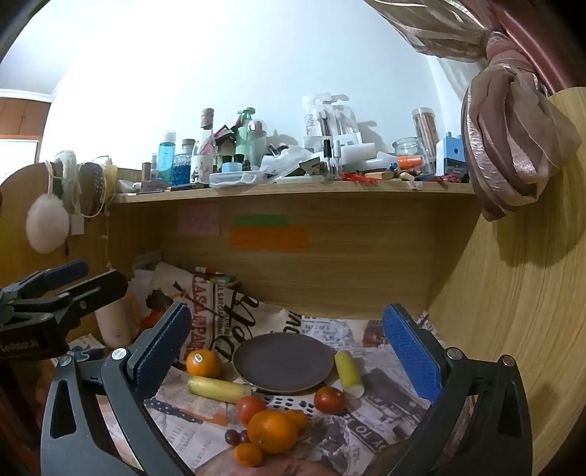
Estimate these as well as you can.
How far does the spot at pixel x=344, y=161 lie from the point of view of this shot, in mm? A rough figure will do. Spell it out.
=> Three hundred twelve millimetres.
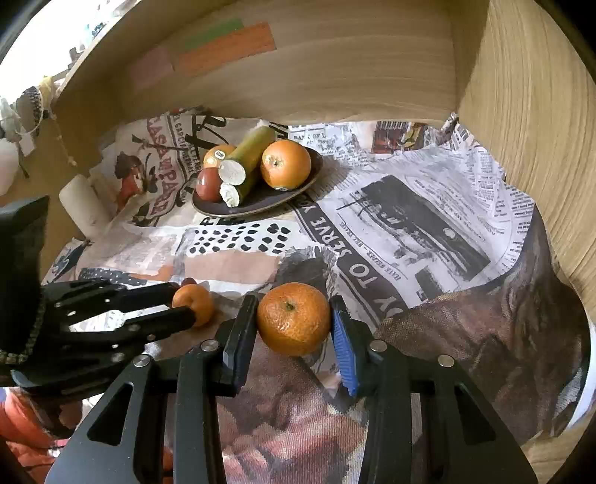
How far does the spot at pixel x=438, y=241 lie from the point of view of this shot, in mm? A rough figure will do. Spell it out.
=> One hundred eighty-one millimetres.
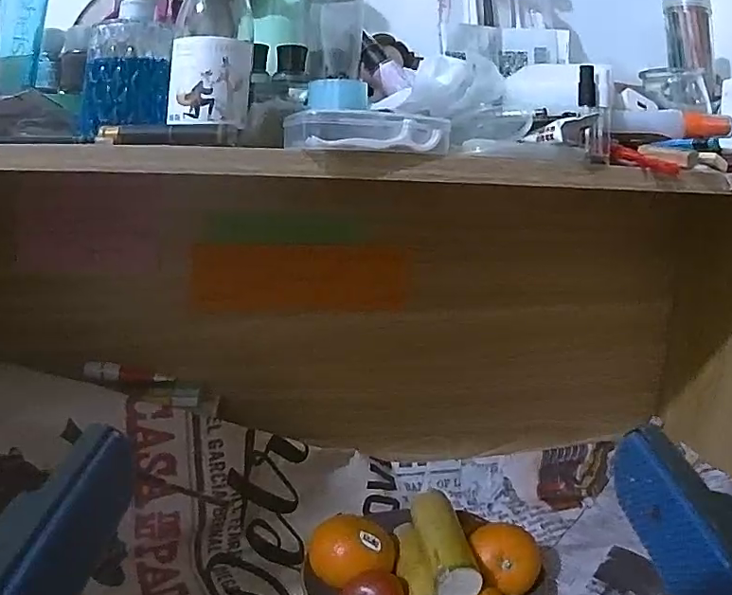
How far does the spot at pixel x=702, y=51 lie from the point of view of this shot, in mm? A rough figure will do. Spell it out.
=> Four hundred seventy-seven millimetres.
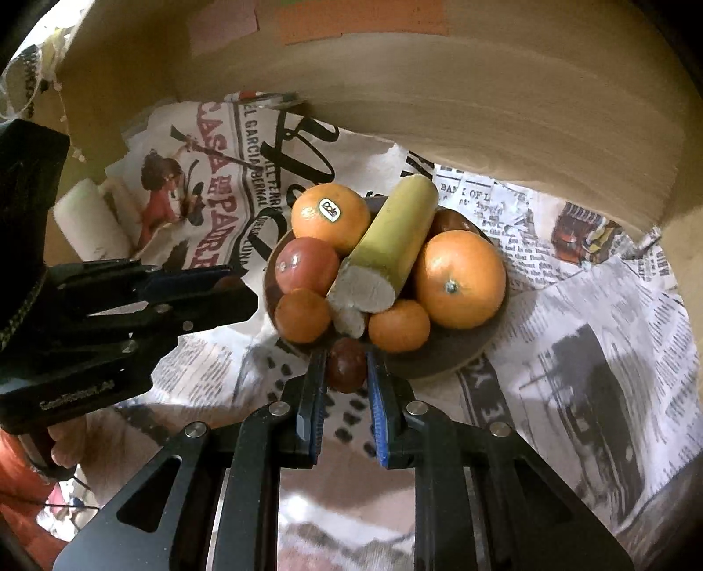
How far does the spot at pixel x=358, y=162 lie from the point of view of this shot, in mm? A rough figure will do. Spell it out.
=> Two hundred eighty millimetres.
